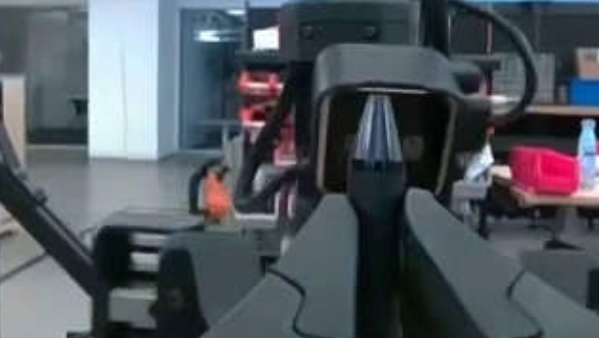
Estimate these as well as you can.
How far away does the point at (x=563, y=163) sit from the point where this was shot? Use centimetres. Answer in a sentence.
It's 210.9 cm away.
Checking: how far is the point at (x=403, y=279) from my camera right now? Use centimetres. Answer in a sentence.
The camera is 9.1 cm from the point at (x=403, y=279).
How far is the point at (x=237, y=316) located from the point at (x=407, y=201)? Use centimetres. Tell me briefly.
Looks like 4.3 cm.
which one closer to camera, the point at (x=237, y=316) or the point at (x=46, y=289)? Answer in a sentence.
The point at (x=237, y=316) is closest.
